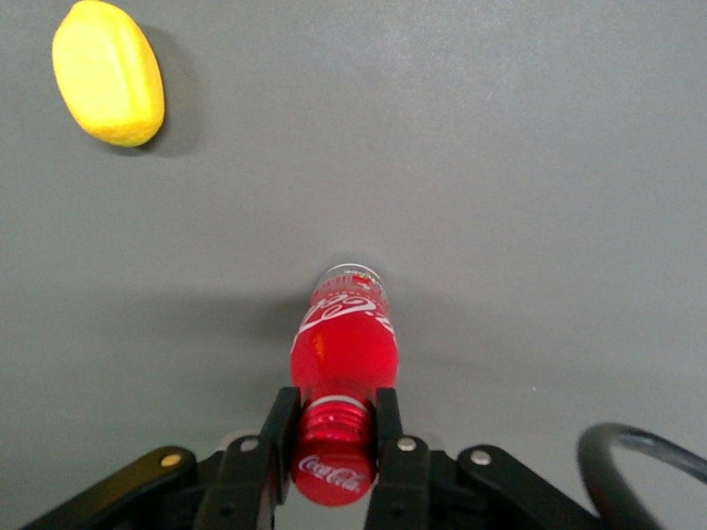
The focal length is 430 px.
depth reading for the surface at (x=239, y=95) - 27.9 centimeters
depth reading for the surface at (x=117, y=330) - 31.7 centimeters
depth reading for the surface at (x=621, y=469) - 35.1 centimeters
depth reading for the surface at (x=183, y=175) - 29.0 centimeters
depth reading for the surface at (x=325, y=182) - 29.3 centimeters
